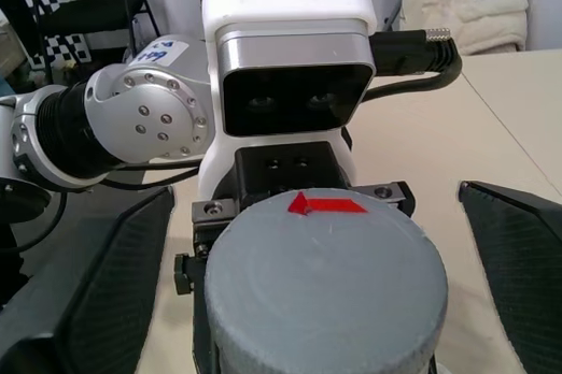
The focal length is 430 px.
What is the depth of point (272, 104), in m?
0.123
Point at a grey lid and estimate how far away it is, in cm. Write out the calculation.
Position in the image: (327, 301)
Endpoints: (206, 298), (446, 298)
Apparent size = 446 - 206 = 240 px
True size ≈ 4.1 cm
Distance = focal length * true size / apparent size = 430 * 4.1 / 240 = 7.3 cm
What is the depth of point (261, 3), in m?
0.106
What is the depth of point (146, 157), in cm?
23.2
